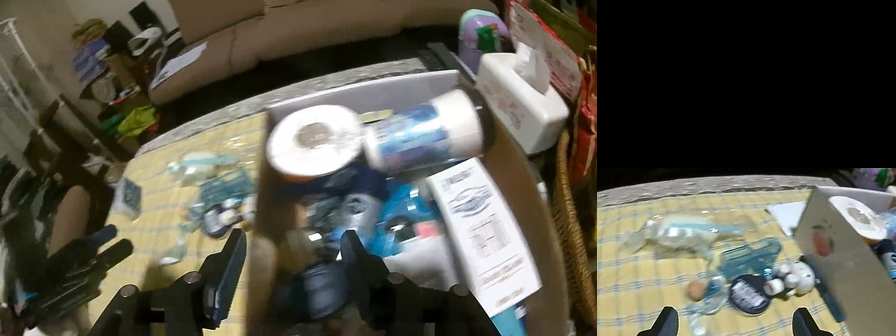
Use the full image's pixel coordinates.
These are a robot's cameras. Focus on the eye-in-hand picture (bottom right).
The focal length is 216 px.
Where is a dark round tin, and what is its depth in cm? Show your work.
Location: (749, 295)
Opposite edges: (728, 290), (771, 298)
Span in pixels = √((771 - 728)² + (298 - 290)²) = 44 px
Physical span ≈ 5.4 cm
Depth = focal length × physical span / span in pixels = 216 × 5.4 / 44 = 26.5 cm
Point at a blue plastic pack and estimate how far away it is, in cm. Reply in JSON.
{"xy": [754, 258], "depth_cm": 28.0}
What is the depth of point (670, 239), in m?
0.275
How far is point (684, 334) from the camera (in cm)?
22.2
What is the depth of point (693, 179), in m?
0.445
